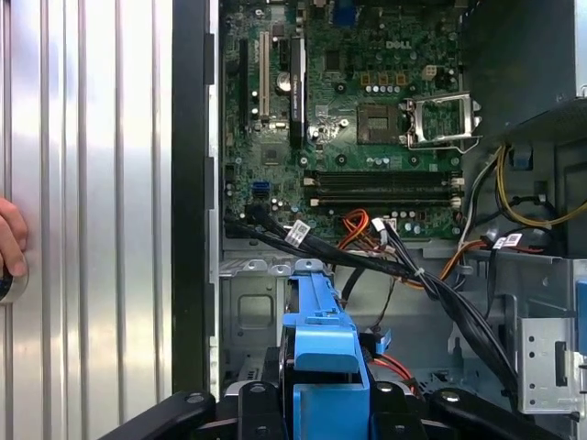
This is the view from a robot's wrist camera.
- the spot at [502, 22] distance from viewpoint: 317 mm
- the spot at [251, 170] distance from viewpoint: 369 mm
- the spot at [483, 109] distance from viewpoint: 343 mm
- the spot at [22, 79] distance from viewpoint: 385 mm
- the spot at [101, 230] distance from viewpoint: 386 mm
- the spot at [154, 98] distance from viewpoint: 389 mm
